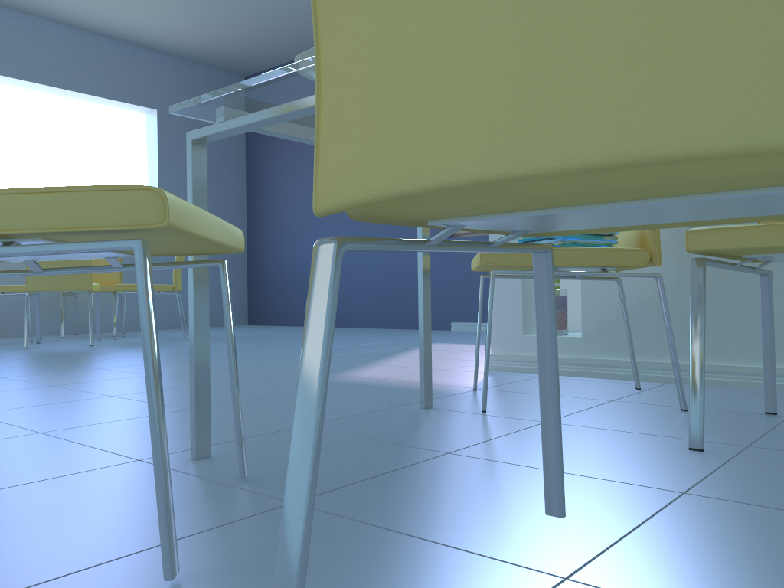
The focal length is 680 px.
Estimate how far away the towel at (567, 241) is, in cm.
172.3
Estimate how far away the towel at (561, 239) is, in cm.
172.5
